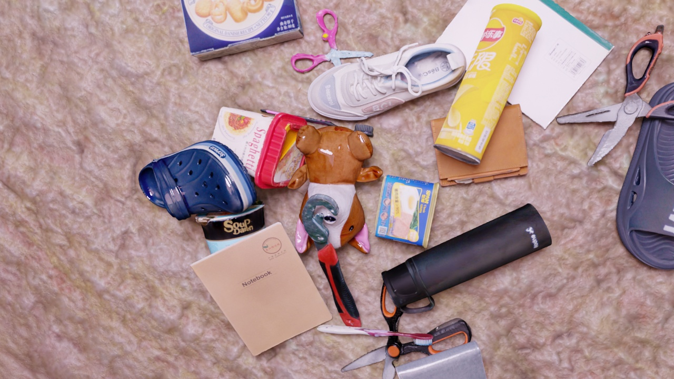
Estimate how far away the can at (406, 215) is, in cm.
74.2
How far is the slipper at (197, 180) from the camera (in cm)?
72.7
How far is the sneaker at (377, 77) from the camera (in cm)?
70.6
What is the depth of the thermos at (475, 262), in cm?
72.5
